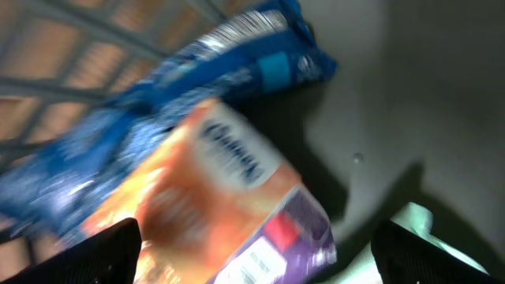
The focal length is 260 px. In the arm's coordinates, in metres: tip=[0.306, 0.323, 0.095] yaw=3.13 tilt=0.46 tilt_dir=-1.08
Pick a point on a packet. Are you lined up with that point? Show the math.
Packet: pixel (233, 223)
Spot straight below the gripper: (256, 224)
Gap right in the image ≈ -0.009 m
Gap up in the image ≈ 0.001 m
Image right, in the arm's axes = (cos(yaw), sin(yaw)) = (cos(3.13), sin(3.13)) = (-1.000, 0.012)
Image up, in the arm's axes = (-sin(yaw), cos(yaw)) = (-0.012, -1.000)
Move = gap right × image right + gap up × image up = -0.009 × (-1.000, 0.012) + 0.001 × (-0.012, -1.000) = (0.009, -0.001) m
New position = tip + move = (0.306, 0.323) + (0.009, -0.001) = (0.315, 0.322) m
Length of the move = √(0.009² + (-0.001)²) = 0.009 m
Lined up (within 0.02 m)? 0.009 < 0.02, so yes
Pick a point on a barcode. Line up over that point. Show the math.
Barcode: pixel (253, 24)
Spot straight below the gripper: (256, 224)
Gap right in the image ≈ -0.009 m
Gap up in the image ≈ 0.091 m
Image right, in the arm's axes = (cos(yaw), sin(yaw)) = (cos(3.13), sin(3.13)) = (-1.000, 0.012)
Image up, in the arm's axes = (-sin(yaw), cos(yaw)) = (-0.012, -1.000)
Move = gap right × image right + gap up × image up = -0.009 × (-1.000, 0.012) + 0.091 × (-0.012, -1.000) = (0.008, -0.091) m
New position = tip + move = (0.306, 0.323) + (0.008, -0.091) = (0.314, 0.232) m
Length of the move = √(0.008² + (-0.091)²) = 0.091 m
Already lined up (within 0.02 m)? 0.091 ≥ 0.02, so no
